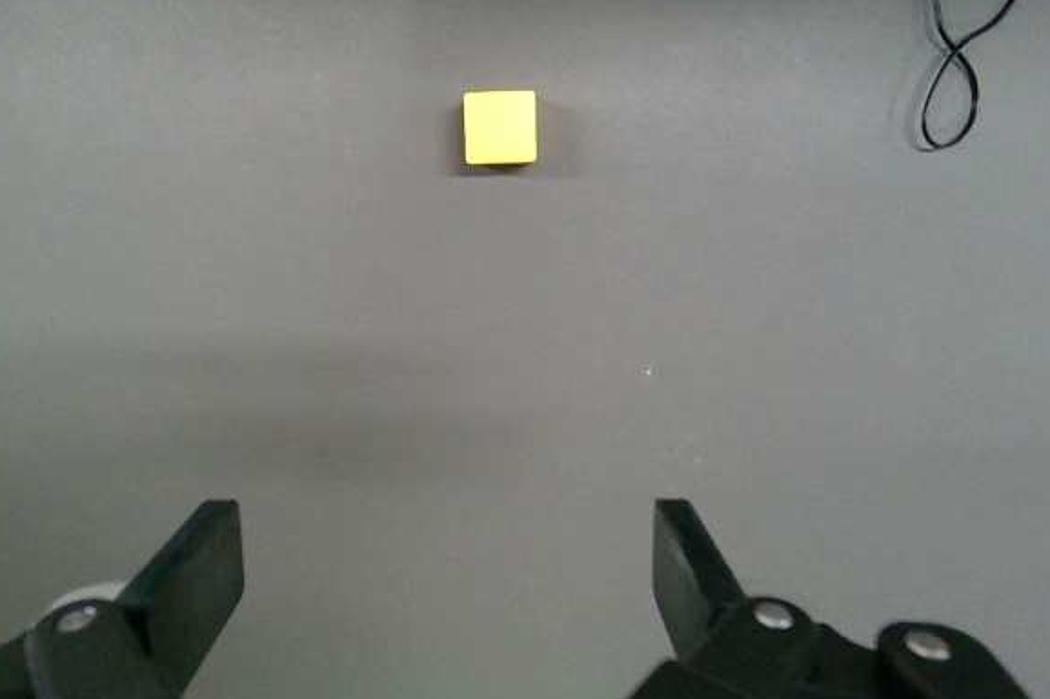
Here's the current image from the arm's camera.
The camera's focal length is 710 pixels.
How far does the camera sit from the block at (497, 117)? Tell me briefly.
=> The block at (497, 117) has a depth from the camera of 0.495 m.
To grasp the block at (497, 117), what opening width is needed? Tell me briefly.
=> The span of the block at (497, 117) from edge to edge is 0.050 m.
